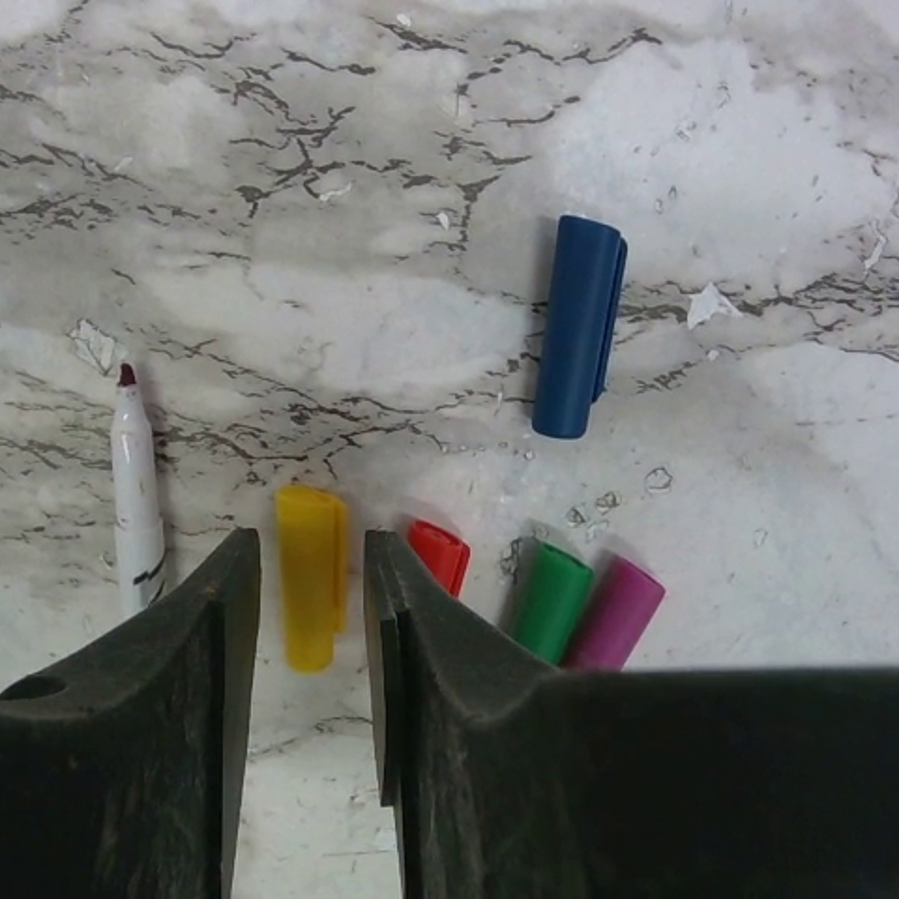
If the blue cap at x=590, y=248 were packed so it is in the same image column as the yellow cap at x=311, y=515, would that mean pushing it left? yes
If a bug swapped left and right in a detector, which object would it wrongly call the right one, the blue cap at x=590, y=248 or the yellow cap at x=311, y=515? the yellow cap
